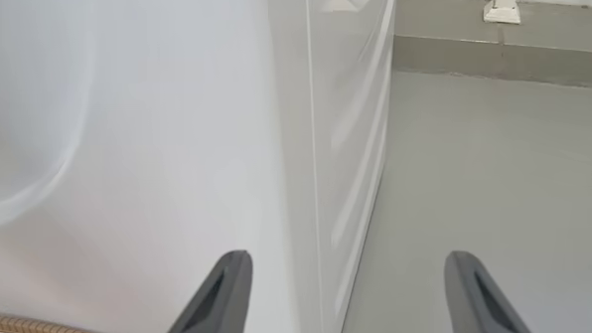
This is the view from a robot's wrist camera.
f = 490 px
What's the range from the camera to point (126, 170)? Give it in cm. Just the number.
26.5
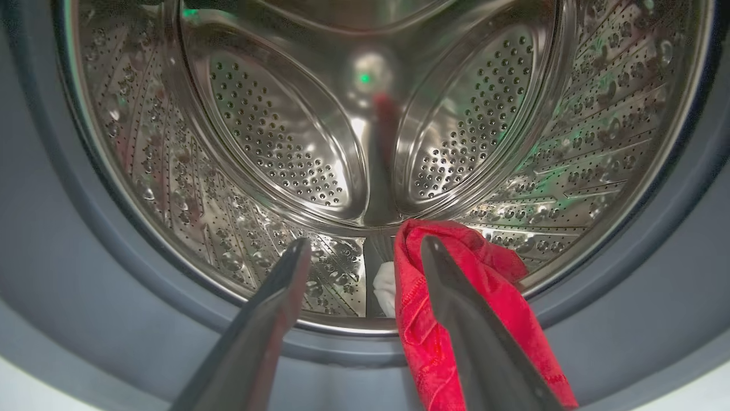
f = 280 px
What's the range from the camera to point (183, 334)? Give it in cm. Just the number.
18.4
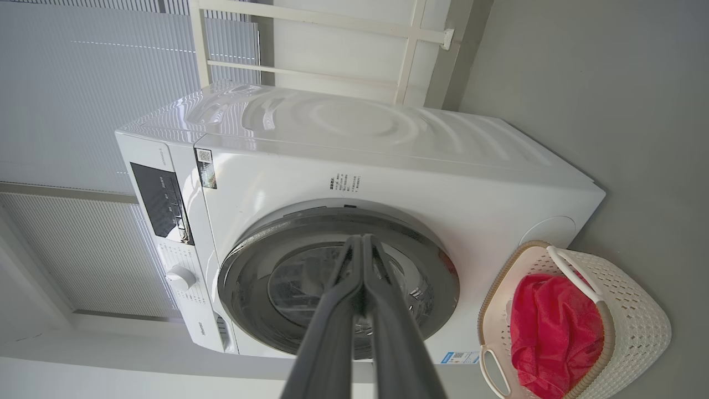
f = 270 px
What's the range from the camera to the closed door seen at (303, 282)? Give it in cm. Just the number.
53.3
